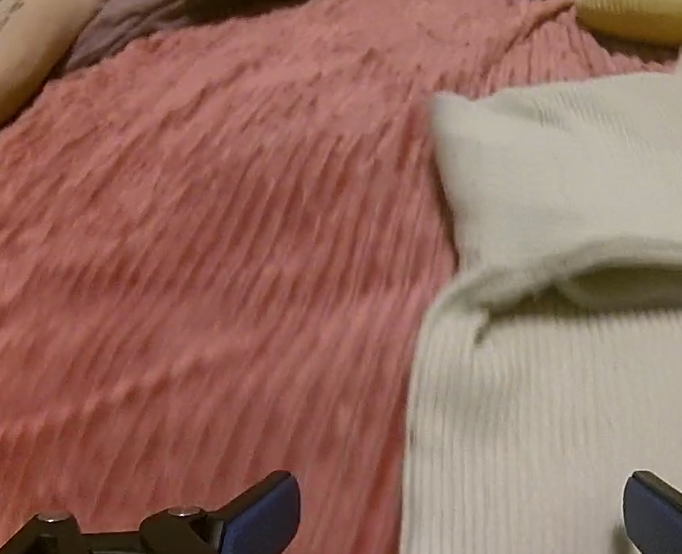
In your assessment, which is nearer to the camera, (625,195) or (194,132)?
(625,195)

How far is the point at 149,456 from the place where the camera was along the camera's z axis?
9.11 inches

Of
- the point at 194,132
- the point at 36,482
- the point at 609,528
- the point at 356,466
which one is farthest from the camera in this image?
the point at 194,132

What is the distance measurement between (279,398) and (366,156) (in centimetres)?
18.2

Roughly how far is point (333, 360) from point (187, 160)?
0.768 ft

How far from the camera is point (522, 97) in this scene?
34.0 centimetres

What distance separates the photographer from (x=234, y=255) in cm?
33.1

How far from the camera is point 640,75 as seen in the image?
0.340 m

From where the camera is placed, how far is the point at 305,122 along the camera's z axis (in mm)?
403

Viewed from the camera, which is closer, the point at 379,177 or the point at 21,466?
the point at 21,466

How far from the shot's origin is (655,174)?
264mm

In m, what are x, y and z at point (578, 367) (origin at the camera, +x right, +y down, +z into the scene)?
(0.082, 0.031, 0.194)

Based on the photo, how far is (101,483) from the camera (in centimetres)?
22.7

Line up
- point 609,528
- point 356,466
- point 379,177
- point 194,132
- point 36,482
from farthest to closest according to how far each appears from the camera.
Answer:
point 194,132 > point 379,177 > point 36,482 > point 356,466 > point 609,528

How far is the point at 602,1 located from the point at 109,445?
0.435 meters

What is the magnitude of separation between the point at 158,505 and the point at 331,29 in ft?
1.569

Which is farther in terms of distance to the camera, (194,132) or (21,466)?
(194,132)

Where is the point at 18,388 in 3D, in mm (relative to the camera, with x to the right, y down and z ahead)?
(-177, 54, 285)

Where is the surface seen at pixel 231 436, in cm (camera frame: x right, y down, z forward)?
(-4.5, 6.1, 22.8)

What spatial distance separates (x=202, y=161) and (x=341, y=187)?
0.381 ft

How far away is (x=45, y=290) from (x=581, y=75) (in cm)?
38.5

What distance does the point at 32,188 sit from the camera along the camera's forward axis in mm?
478

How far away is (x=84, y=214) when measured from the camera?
40.9cm
